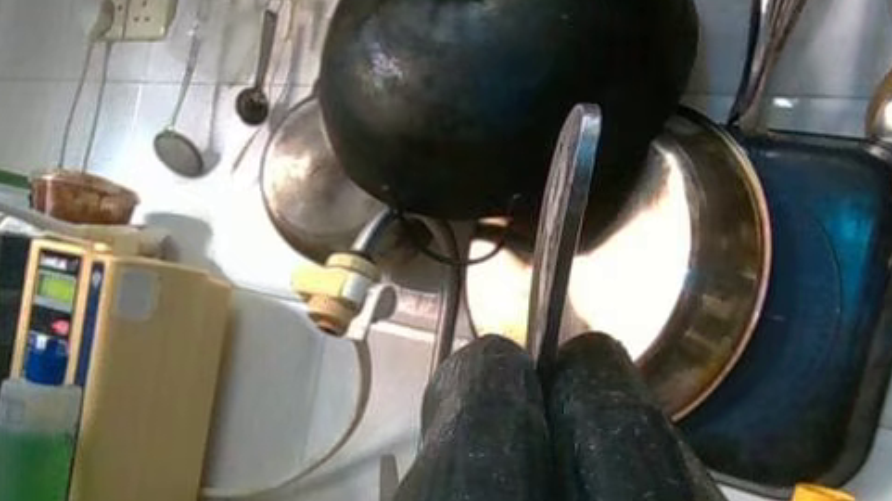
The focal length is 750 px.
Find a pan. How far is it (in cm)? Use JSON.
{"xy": [792, 418], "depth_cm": 51.6}
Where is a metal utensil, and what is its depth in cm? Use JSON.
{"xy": [253, 106], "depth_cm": 81.5}
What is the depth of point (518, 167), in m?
0.53
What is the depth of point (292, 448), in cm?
79.5
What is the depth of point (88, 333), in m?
0.69
